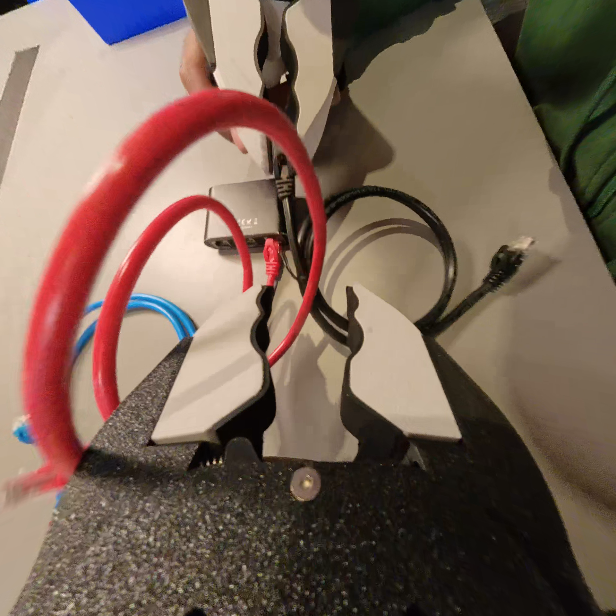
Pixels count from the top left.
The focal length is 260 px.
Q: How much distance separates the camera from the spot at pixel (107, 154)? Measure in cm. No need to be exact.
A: 30 cm.
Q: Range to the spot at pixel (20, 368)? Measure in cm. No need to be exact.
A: 24 cm.
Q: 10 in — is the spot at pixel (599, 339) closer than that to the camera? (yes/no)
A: Yes.
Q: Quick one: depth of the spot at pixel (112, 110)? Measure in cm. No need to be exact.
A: 32 cm.
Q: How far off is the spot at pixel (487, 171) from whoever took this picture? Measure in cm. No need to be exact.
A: 20 cm.
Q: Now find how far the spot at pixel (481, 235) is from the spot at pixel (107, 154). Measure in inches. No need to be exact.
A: 16 in.
